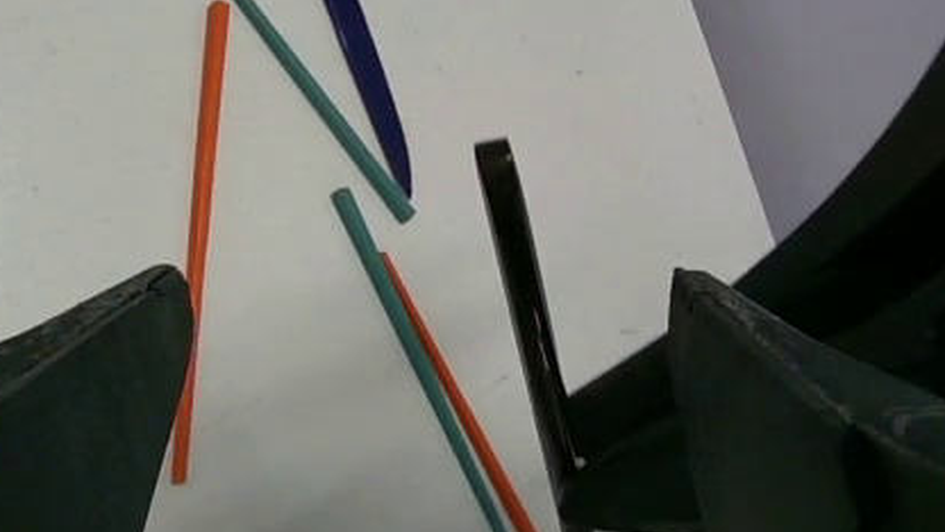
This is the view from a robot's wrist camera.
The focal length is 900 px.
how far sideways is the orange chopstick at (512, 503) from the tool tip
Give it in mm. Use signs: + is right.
30

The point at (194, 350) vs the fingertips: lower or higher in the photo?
lower

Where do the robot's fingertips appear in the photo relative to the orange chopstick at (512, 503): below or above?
above

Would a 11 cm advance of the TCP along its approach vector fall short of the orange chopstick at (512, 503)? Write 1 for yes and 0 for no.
0

